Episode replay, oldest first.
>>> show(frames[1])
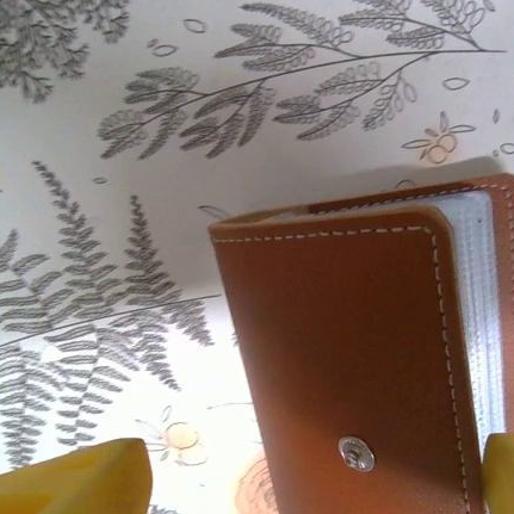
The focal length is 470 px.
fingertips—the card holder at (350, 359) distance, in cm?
2.2 cm.
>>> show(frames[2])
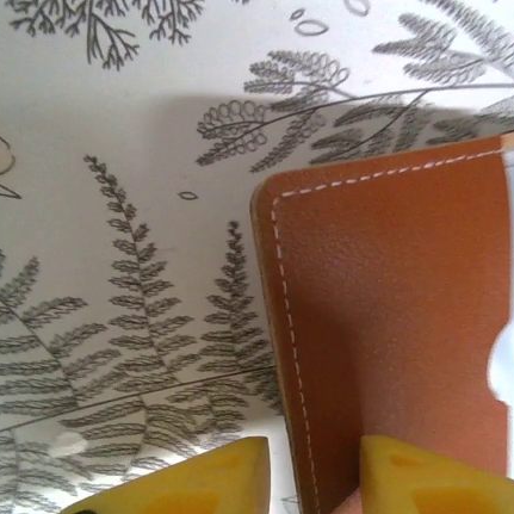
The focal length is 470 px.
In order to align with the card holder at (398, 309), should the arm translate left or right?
Right.
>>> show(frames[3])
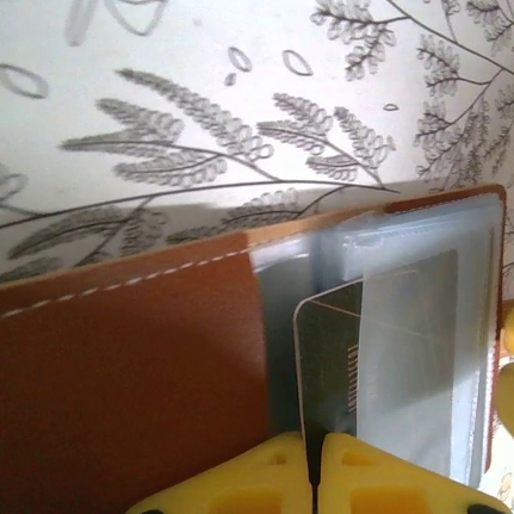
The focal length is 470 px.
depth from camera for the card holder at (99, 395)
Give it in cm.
6.4 cm.
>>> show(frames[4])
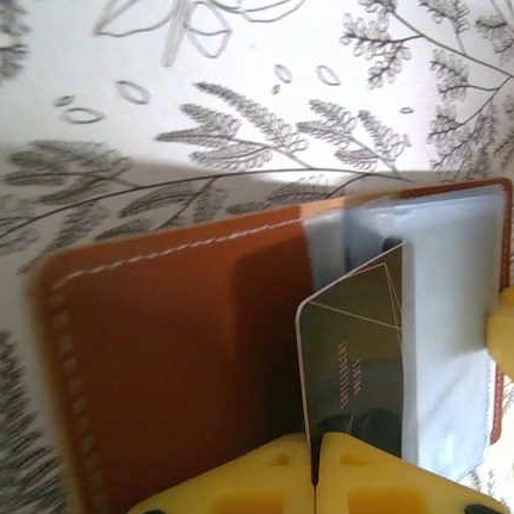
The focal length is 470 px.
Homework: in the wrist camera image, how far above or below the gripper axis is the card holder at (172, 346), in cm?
Up: 2.0 cm.
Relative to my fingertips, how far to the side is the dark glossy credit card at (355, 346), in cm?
Right: 0.9 cm.
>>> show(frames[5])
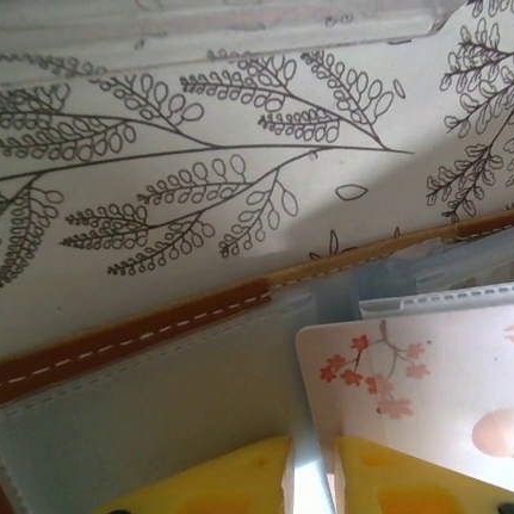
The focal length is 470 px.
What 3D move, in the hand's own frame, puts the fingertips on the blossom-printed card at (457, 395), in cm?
Right: 2.5 cm / up: 1.8 cm / back: 0.3 cm.
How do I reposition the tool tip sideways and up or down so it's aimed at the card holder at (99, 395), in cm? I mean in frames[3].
Left: 3.0 cm / up: 3.0 cm.
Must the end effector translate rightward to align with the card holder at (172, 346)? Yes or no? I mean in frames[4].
No.
